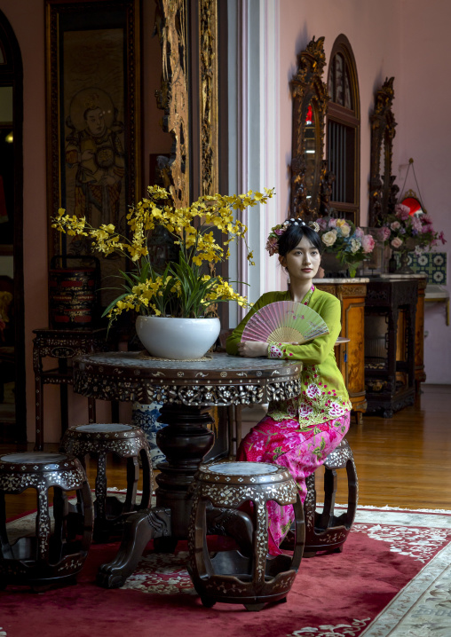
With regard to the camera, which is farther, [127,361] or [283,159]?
[283,159]

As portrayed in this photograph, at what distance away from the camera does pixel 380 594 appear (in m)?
5.26

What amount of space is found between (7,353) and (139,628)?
5800 millimetres

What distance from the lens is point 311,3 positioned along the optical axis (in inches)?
445

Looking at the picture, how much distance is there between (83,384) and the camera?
5385mm

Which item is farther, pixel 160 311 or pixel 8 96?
pixel 8 96

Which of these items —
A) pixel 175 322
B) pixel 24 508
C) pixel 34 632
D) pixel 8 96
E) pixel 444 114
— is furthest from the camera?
pixel 444 114

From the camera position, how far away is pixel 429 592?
532 centimetres

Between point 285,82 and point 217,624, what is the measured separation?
604cm

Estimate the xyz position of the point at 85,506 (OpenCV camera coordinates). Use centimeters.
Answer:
(-49, 66, 550)

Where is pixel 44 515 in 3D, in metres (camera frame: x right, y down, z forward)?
(-0.60, 0.65, 5.19)

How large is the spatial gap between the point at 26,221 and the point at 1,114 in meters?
0.76

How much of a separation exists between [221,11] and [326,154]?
9.14ft

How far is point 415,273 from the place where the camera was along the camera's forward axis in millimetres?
14290

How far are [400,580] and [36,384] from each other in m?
4.18

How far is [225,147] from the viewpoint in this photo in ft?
31.1

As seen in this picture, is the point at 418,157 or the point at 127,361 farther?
the point at 418,157

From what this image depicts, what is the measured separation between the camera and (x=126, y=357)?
5802 millimetres

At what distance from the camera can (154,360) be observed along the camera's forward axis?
18.2 ft

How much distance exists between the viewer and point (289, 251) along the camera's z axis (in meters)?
6.17

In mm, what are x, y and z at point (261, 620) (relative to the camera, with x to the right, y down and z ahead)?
(112, 944, 4873)

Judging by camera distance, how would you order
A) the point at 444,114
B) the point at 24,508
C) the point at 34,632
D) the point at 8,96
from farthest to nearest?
the point at 444,114, the point at 8,96, the point at 24,508, the point at 34,632

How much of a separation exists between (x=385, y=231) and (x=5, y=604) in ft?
28.9
